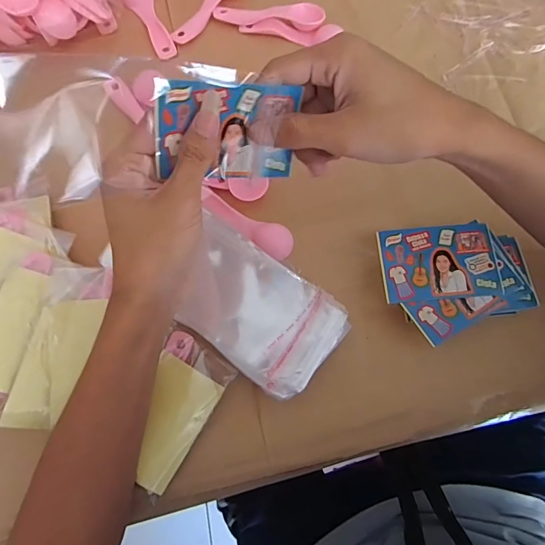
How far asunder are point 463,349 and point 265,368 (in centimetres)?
16.4

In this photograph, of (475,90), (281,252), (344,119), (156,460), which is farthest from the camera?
(475,90)

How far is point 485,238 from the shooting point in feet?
1.070

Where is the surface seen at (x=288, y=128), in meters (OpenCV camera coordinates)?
(0.009, -0.087, 0.243)

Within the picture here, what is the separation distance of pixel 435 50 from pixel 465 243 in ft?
0.727

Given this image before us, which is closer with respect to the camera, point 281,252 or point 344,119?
point 344,119

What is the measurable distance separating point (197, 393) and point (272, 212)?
183 millimetres

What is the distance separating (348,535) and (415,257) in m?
0.412

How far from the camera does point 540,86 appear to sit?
0.399 meters

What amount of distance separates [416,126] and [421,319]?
0.149m

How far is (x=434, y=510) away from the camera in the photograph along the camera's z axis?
506mm

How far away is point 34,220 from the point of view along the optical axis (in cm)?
34.2

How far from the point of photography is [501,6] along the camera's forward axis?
0.418 m

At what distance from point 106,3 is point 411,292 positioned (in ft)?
1.345

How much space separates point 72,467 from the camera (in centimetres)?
25.3

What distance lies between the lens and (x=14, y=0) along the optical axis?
35.1 cm

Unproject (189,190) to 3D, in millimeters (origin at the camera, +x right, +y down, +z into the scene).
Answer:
(-50, -49, 238)

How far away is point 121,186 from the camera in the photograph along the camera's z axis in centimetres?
23.5

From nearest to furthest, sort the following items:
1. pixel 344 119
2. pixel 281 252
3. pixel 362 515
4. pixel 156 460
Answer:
1. pixel 344 119
2. pixel 156 460
3. pixel 281 252
4. pixel 362 515

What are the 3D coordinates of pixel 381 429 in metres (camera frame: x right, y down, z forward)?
(0.089, 0.128, 0.327)

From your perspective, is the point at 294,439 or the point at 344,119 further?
the point at 294,439

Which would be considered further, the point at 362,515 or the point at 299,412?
the point at 362,515

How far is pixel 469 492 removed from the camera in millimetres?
537
